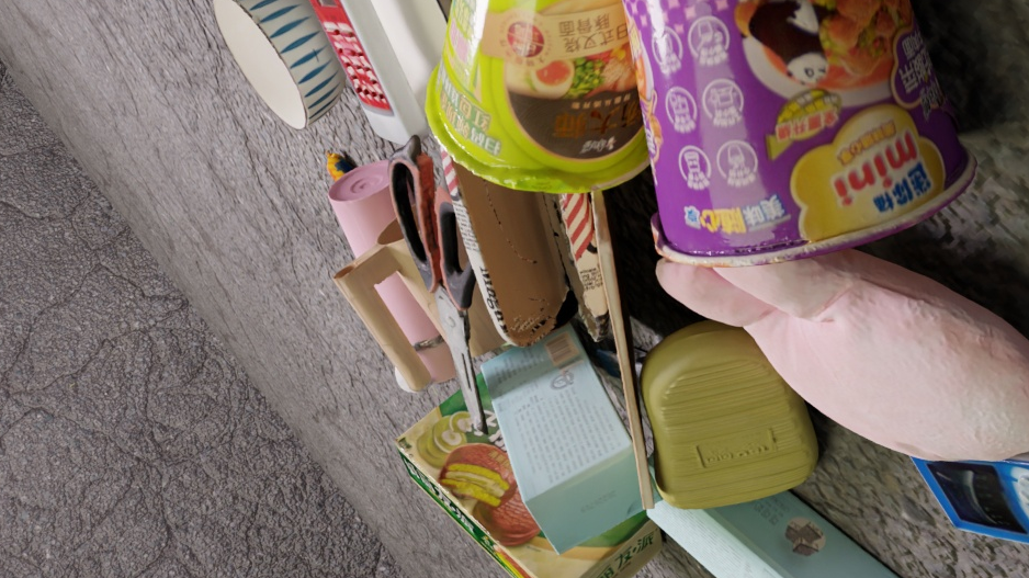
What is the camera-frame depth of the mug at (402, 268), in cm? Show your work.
Opposite edges: (392, 221), (478, 356)
Actual size parallel to the image plane ≈ 11.5 cm
Size in pixels = √((478 − 392)² + (356 − 221)²) = 160 px
Focal length ≈ 1010 px
Distance = focal length × actual size ÷ size in pixels = 1010 × 11.5 ÷ 160 = 72.6 cm
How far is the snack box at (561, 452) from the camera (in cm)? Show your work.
Opposite edges: (527, 346), (603, 534)
Actual size parallel to the image plane ≈ 13.5 cm
Size in pixels = √((603 − 527)² + (534 − 346)²) = 203 px
Distance = focal length × actual size ÷ size in pixels = 1010 × 13.5 ÷ 203 = 67.2 cm
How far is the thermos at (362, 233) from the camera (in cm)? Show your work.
Opposite edges: (364, 164), (436, 382)
Actual size parallel to the image plane ≈ 19.5 cm
Size in pixels = √((436 − 364)² + (382 − 164)²) = 230 px
Distance = focal length × actual size ÷ size in pixels = 1010 × 19.5 ÷ 230 = 85.6 cm
